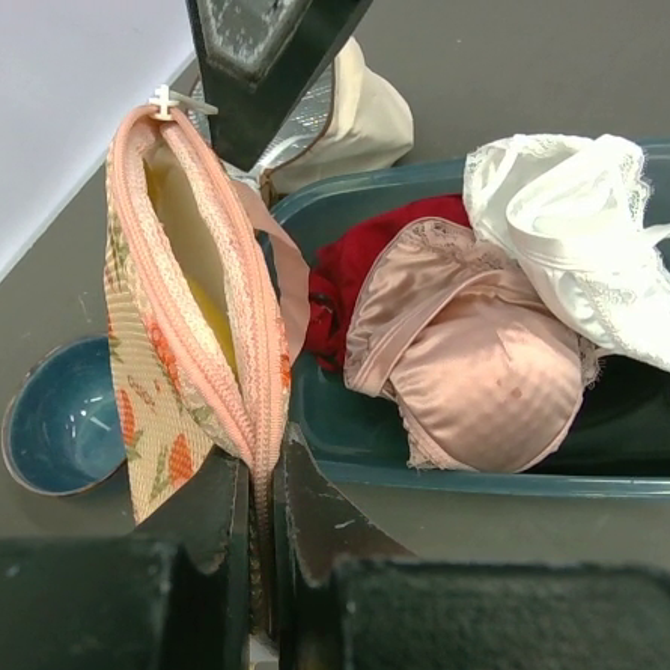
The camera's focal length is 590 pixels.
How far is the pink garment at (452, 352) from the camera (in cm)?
36.9
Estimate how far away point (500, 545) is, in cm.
38.5
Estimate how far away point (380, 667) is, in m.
0.030
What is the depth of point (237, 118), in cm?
15.5
